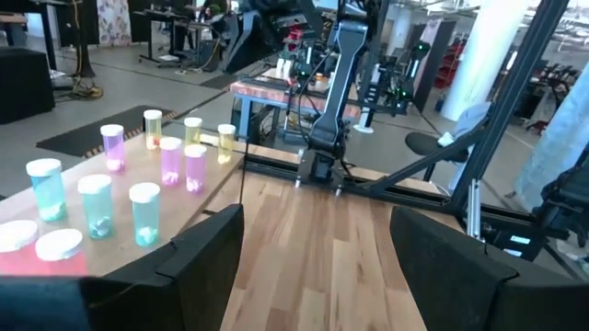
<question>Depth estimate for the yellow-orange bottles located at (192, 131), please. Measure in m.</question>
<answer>0.48</answer>
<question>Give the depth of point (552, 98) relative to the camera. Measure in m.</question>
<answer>5.15</answer>
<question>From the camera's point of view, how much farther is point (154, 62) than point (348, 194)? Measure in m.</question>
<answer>4.61</answer>
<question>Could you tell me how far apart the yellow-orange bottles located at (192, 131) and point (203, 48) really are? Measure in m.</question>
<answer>5.76</answer>
